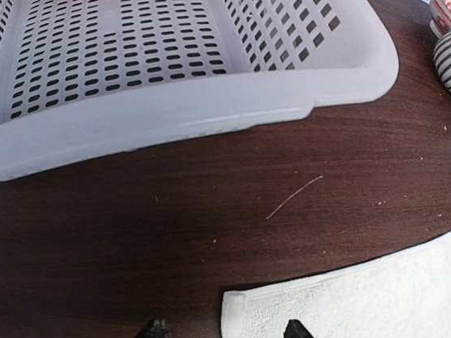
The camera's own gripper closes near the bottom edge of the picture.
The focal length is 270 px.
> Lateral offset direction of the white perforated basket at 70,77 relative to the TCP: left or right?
For the white perforated basket at 70,77, it's left.
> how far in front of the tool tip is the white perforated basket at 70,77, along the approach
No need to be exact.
Still 0.13 m.
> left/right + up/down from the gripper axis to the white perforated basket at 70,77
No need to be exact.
Move 0.12 m left and 0.10 m up.
